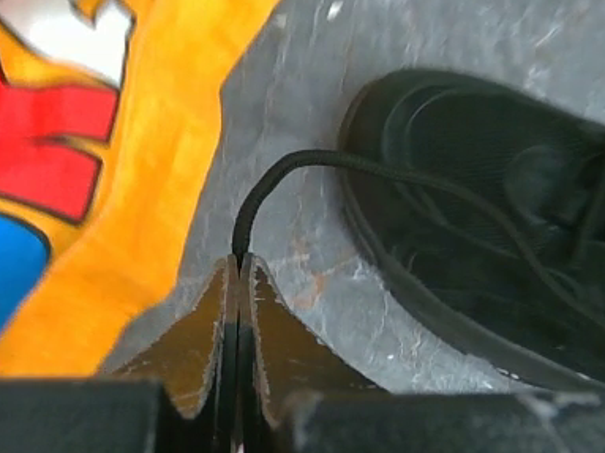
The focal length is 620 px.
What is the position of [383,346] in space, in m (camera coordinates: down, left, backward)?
(0.053, -0.035, -0.283)

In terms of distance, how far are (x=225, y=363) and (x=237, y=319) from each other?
0.72 inches

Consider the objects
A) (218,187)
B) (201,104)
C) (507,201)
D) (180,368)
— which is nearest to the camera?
(180,368)

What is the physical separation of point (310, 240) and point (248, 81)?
0.082 metres

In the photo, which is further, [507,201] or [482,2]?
[482,2]

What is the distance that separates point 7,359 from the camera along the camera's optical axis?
7.83 inches

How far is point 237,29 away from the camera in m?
0.276

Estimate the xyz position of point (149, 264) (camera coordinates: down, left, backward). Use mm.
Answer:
(14, 56, -224)

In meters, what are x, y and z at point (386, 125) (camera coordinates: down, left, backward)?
(-0.038, -0.031, -0.236)

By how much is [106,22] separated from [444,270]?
162 mm

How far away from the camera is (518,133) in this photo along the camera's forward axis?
0.749 feet

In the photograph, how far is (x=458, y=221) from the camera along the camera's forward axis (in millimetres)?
236

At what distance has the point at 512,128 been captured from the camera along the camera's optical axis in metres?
0.229

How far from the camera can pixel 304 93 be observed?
296 millimetres

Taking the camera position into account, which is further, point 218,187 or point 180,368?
point 218,187

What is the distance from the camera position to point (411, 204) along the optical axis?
0.237 meters

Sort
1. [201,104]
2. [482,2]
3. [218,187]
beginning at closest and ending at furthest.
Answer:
1. [201,104]
2. [218,187]
3. [482,2]

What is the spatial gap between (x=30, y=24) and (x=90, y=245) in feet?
0.257

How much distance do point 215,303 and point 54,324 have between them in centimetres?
12.1

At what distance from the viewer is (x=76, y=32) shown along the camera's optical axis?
0.219 meters

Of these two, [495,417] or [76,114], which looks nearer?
[495,417]

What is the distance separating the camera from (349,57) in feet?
0.989

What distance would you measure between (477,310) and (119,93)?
15.9 centimetres
